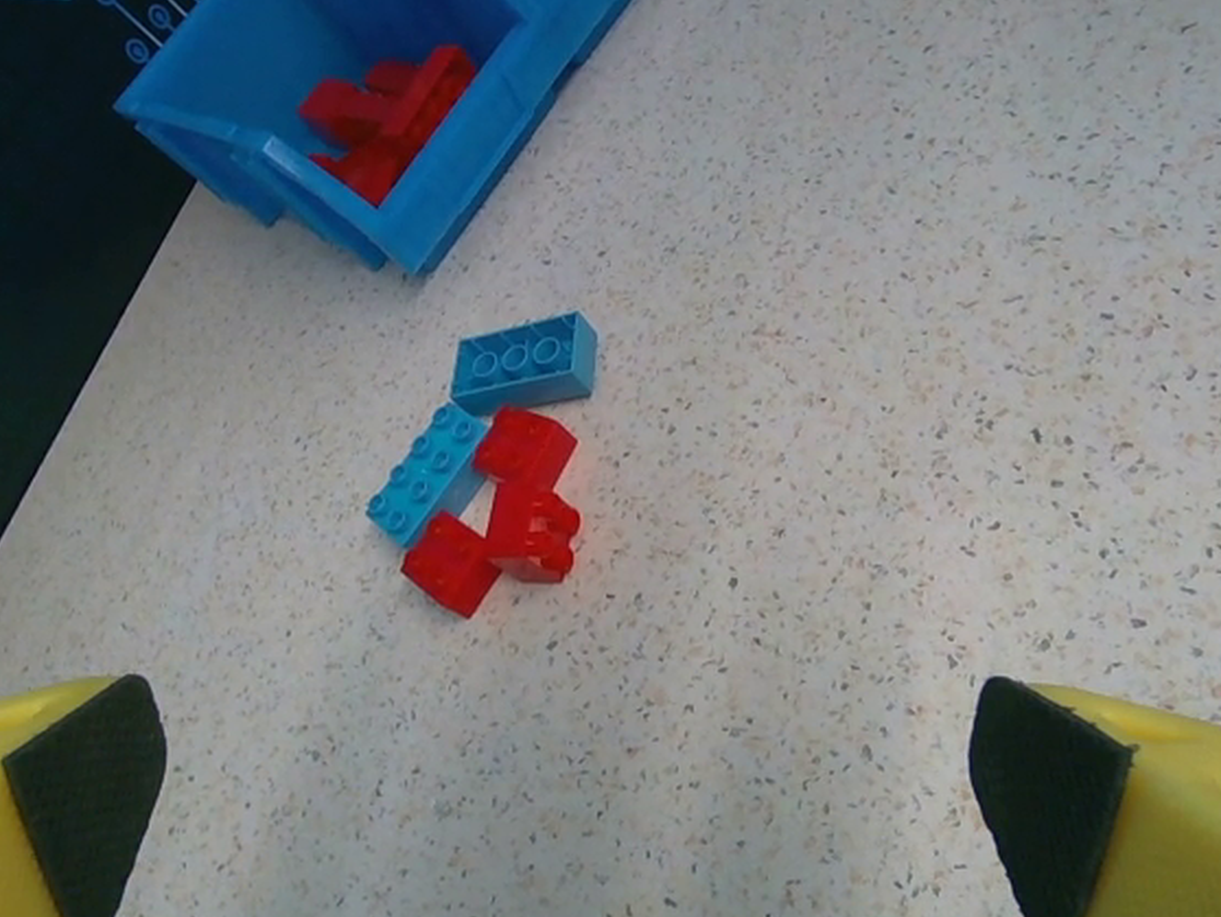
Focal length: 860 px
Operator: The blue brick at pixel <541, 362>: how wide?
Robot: About 0.036m.
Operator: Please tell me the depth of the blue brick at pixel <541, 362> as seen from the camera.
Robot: About 0.366m.
